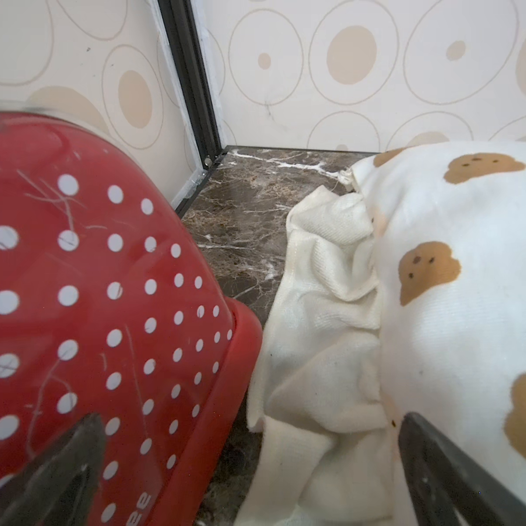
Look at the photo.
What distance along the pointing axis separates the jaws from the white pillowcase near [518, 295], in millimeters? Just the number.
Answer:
43
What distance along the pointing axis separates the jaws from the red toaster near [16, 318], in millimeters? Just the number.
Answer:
7
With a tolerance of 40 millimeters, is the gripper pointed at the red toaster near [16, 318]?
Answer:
No
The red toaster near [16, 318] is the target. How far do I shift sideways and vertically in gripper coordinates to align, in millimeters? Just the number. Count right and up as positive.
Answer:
(-69, 36)
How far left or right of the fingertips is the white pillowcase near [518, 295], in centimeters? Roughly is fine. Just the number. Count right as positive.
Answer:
11
